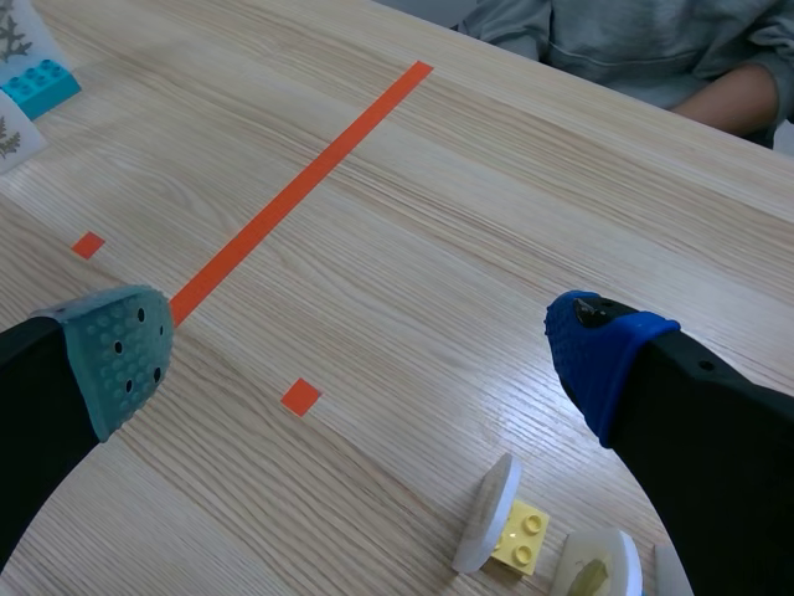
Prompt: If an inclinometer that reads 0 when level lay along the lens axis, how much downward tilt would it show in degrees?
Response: 61 deg

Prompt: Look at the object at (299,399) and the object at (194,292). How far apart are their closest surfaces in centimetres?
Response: 9.7 cm

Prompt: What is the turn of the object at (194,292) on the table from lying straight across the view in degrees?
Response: 55 deg

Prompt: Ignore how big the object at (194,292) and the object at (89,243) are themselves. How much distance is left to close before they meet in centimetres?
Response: 8.4 cm

